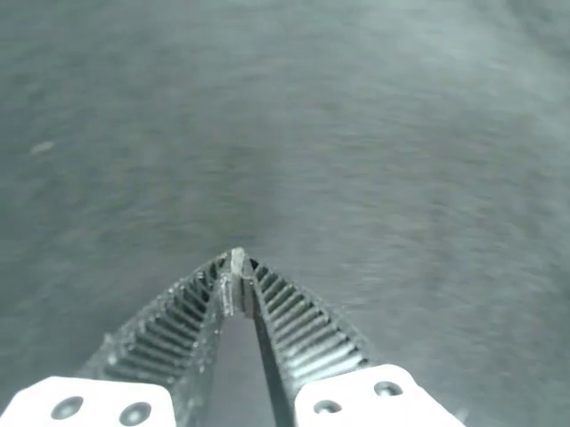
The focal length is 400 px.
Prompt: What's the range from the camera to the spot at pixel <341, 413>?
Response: 7.0 centimetres.

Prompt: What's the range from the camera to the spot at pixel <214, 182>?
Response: 12.4 centimetres.

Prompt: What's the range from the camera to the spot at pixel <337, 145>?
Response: 12.6 centimetres.

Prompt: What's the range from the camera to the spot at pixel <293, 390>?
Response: 7.7 centimetres.

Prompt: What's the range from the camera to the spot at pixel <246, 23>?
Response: 11.9 centimetres.

